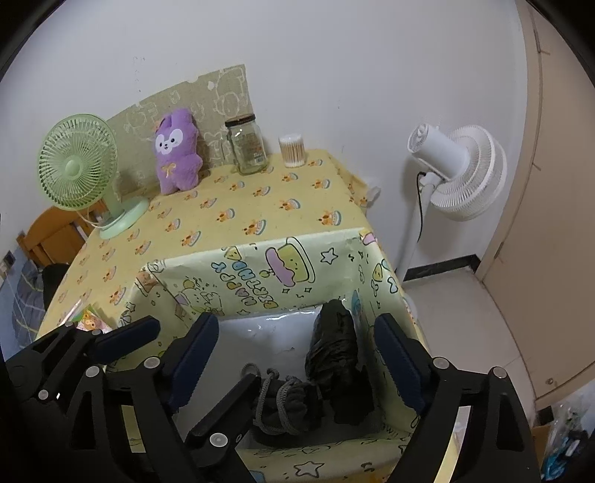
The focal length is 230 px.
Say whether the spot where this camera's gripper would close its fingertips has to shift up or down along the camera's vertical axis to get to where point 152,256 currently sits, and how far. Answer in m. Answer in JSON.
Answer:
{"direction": "up", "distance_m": 0.033}

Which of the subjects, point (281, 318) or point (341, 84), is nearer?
point (281, 318)

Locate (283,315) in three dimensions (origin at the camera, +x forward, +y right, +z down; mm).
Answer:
(217, -12, 59)

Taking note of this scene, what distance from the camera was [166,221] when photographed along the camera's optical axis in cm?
42.7

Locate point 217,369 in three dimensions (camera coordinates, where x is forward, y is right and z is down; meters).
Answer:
(0.190, -0.074, 0.109)

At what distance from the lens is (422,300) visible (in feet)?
3.30

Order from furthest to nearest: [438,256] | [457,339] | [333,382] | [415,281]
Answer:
[415,281] > [438,256] > [457,339] > [333,382]

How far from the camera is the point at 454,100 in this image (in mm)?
478

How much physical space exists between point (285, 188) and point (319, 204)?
3.71 inches

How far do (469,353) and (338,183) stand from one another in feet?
3.22

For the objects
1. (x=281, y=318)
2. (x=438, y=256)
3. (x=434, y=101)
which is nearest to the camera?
(x=281, y=318)

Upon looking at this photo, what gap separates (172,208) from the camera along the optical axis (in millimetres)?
466

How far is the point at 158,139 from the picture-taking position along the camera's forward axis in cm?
46.5

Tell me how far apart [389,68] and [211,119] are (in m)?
0.51

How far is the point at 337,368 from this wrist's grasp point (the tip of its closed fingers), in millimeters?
47

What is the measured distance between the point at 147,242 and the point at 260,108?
17.02 inches

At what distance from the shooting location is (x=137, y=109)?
0.44 meters

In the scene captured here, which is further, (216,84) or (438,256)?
(438,256)

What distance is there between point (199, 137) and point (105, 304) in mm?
492

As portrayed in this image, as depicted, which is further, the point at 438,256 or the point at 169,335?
the point at 438,256

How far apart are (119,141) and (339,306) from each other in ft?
2.51

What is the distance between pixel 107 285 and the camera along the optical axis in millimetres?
313

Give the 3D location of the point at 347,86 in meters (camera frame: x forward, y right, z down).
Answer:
(0.481, 0.138, -0.450)

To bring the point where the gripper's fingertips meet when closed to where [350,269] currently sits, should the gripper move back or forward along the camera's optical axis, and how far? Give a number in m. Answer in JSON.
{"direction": "forward", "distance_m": 0.055}

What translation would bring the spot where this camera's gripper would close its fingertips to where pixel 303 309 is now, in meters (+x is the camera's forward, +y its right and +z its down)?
(0.084, 0.006, 0.015)

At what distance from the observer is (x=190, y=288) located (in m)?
0.19

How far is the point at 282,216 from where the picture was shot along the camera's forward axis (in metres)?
0.37
